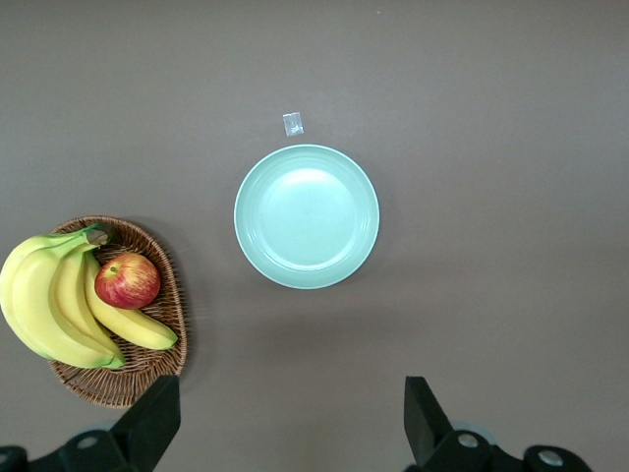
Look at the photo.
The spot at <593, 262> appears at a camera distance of 54 centimetres.
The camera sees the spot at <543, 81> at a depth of 51 centimetres.
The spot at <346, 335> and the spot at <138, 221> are 34 centimetres apart.
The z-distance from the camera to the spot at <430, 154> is 53 centimetres.
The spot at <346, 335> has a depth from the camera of 56 centimetres.
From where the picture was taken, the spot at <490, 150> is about 53 centimetres away.
